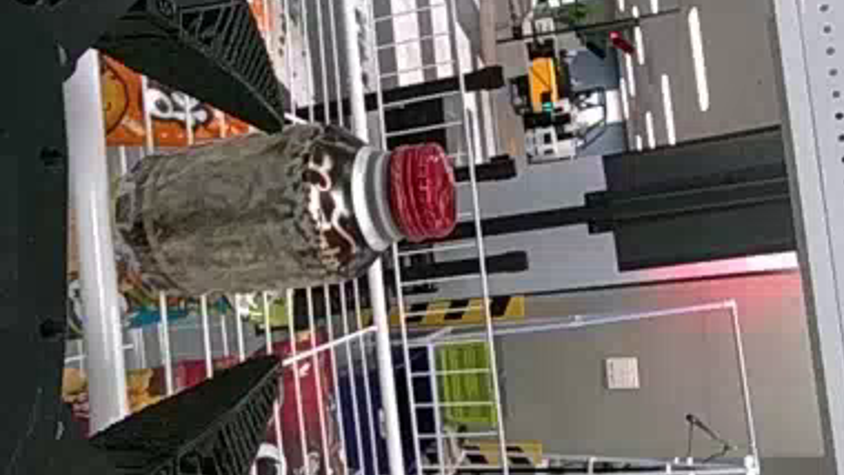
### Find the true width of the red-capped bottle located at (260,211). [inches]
2 in

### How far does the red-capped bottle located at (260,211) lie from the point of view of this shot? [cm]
17 cm

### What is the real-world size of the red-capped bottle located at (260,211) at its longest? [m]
0.13 m

